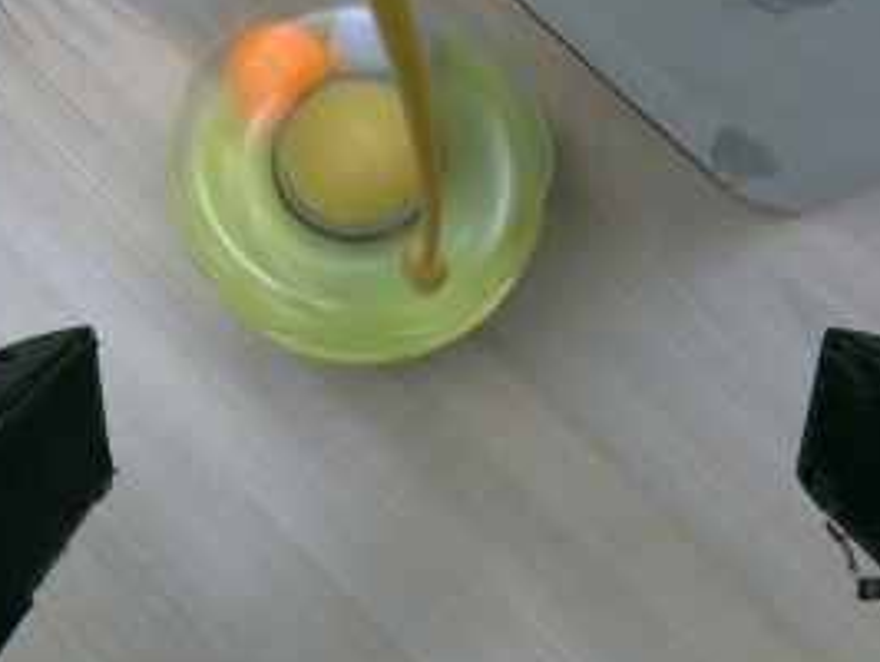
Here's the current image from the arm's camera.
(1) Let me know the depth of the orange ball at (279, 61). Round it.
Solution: Close to 6 in.
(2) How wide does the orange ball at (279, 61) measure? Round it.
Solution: 1 in wide.
